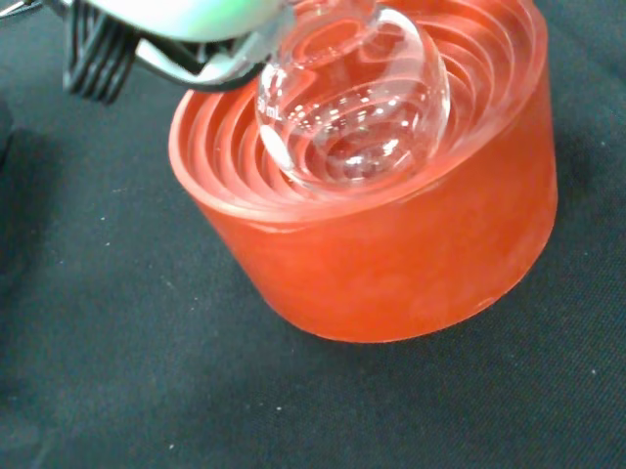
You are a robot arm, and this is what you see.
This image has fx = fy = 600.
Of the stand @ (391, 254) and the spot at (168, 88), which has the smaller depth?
The stand @ (391, 254)

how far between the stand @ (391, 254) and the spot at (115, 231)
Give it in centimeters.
13.2 centimeters

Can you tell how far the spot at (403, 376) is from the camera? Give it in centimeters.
14.6 centimeters

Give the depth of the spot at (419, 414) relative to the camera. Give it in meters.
0.139 meters

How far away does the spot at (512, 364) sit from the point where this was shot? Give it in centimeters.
13.9 centimeters

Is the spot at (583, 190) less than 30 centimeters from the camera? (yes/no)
Yes

